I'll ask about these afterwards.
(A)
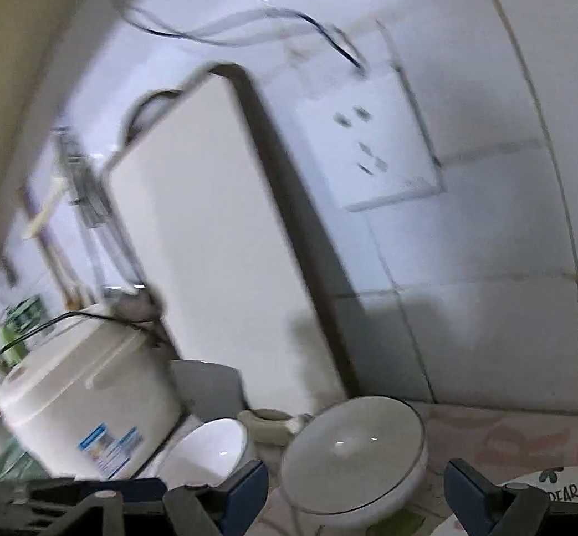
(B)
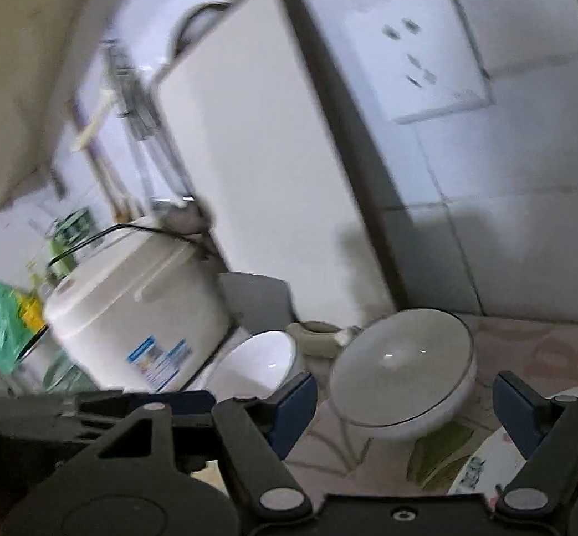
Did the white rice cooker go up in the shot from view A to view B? yes
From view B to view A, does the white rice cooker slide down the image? yes
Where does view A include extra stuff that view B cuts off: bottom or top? top
